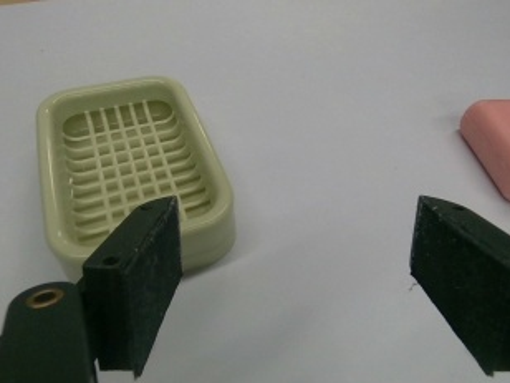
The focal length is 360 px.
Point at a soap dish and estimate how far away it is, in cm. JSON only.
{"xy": [128, 155], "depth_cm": 20.6}
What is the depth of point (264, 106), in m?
0.269
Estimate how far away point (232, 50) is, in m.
0.314
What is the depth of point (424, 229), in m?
0.093
